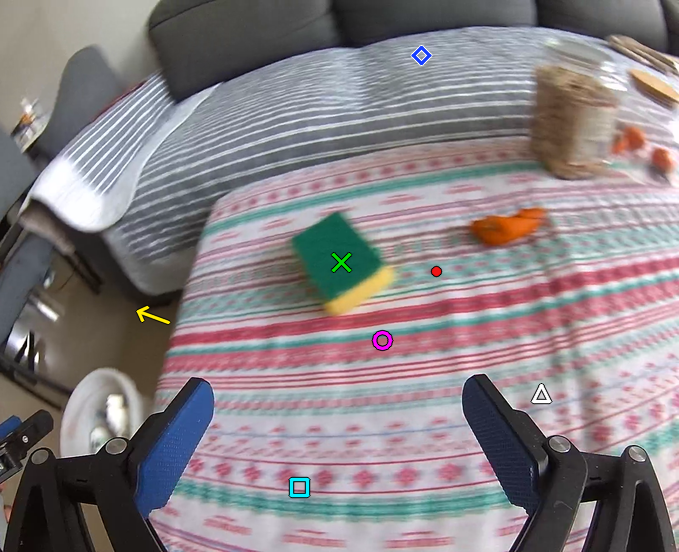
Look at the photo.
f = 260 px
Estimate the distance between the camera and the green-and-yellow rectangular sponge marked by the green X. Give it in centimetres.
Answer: About 23.0 cm.
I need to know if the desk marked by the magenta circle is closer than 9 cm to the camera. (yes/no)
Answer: No.
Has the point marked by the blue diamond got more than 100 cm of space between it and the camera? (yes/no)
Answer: No.
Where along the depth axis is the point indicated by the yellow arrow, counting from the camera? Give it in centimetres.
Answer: About 87.4 cm.
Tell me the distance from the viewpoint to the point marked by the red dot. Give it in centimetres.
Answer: About 23.0 cm.
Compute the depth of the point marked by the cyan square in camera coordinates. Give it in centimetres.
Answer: About 17.0 cm.
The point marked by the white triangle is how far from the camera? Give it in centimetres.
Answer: About 15.3 cm.
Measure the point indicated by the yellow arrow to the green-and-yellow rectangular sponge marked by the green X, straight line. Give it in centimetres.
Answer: About 97.7 cm.
